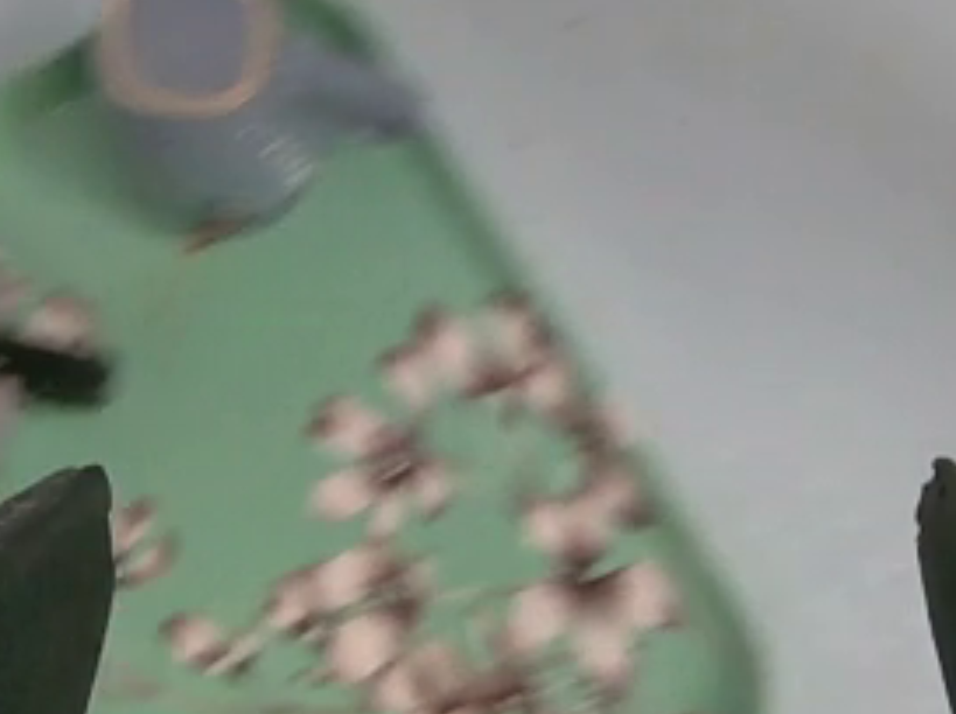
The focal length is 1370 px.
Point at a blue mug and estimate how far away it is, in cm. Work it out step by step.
Location: (229, 96)
Edge pixels: (121, 142), (313, 26)
Size in pixels = √((313 − 121)² + (142 − 26)²) = 224 px
Real size ≈ 6.1 cm
Distance = focal length × real size / size in pixels = 1370 × 6.1 / 224 = 37.3 cm
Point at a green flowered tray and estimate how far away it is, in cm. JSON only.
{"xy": [432, 659], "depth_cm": 42.4}
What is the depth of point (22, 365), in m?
0.37
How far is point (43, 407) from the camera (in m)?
0.42
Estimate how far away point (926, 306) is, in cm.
46.8
